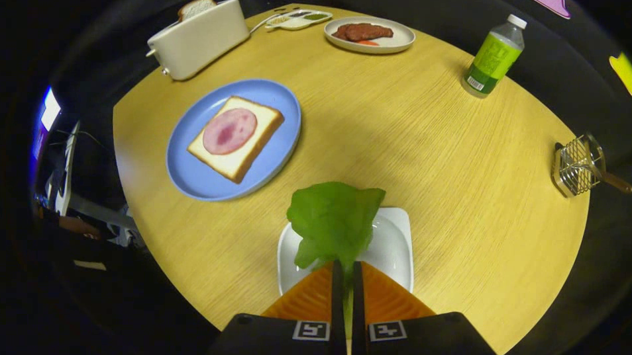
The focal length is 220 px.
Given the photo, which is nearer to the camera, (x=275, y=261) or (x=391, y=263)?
(x=391, y=263)

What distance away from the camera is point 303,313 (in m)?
0.08

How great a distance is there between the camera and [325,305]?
8.7 centimetres

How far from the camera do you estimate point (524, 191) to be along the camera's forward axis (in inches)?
7.78

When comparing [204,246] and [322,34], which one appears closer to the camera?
[204,246]

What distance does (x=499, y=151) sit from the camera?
9.06 inches

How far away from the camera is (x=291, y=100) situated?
0.27 meters

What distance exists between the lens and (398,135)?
0.26 meters

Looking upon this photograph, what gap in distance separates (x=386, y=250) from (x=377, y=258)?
12 mm

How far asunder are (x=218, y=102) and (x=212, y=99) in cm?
1.2

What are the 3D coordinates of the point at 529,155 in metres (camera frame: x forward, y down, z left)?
(0.217, -0.043, -0.334)

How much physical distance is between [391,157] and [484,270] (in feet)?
0.64

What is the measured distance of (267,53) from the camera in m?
0.39

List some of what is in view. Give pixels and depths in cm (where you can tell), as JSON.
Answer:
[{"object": "sauce dish", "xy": [299, 19]}, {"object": "green bottle", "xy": [494, 59], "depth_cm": 19.1}, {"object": "meat plate", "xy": [369, 36], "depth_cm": 35.9}, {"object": "wire basket", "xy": [577, 166]}, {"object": "round wooden table", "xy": [385, 131], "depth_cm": 26.6}, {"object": "toaster", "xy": [199, 42]}]

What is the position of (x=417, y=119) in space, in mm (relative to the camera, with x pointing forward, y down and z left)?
(270, -95, -139)

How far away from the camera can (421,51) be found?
0.35 metres

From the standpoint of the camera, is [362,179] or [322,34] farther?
[322,34]
